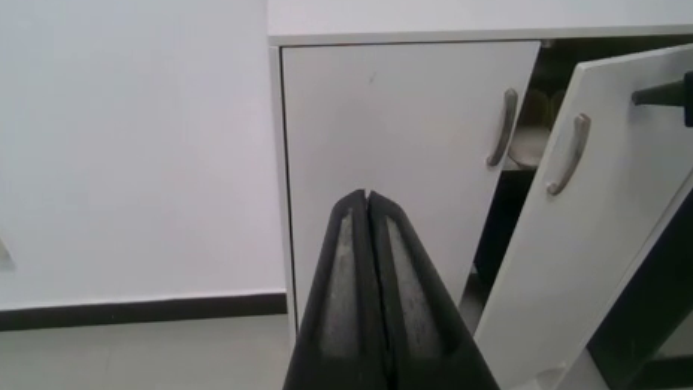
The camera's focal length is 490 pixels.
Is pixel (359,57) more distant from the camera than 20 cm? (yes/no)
yes
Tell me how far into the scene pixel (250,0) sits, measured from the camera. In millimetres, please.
648 mm
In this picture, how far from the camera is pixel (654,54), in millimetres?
463 mm
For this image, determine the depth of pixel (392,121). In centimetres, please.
47.3 cm
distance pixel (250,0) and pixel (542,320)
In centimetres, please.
60.3 cm
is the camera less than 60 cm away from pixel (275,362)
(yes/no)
no
